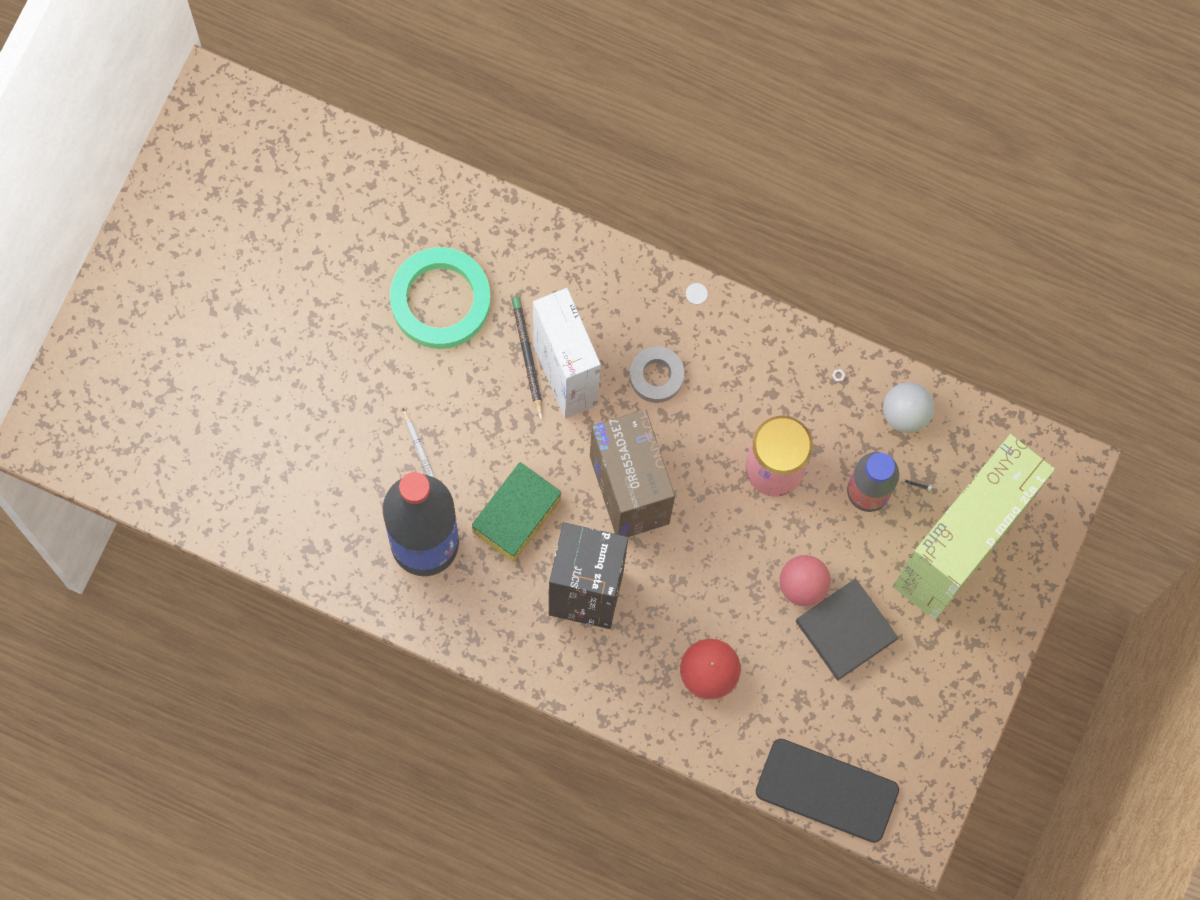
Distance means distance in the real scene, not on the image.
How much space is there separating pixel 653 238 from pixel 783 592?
3.508ft

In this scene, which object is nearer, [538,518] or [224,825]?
[538,518]

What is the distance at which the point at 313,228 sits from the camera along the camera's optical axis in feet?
11.793

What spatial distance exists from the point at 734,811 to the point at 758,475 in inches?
36.19

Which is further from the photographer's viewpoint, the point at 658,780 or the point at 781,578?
the point at 658,780

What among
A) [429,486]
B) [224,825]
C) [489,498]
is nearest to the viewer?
[429,486]

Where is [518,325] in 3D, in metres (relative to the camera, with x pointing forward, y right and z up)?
(3.564, -0.092, 0.140)

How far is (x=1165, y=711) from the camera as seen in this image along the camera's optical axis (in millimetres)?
3571

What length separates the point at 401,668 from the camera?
4299mm

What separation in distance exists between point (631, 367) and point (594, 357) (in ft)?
0.588

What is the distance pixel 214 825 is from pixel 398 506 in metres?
1.097

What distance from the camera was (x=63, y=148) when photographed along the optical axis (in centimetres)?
330.7

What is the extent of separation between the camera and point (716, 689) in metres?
3.436

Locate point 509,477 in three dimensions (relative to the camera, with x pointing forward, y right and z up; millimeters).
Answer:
(3494, -100, -30)

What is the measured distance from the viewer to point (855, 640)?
11.417ft

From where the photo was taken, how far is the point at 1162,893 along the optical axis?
3.020 metres

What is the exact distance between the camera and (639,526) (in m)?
3.481
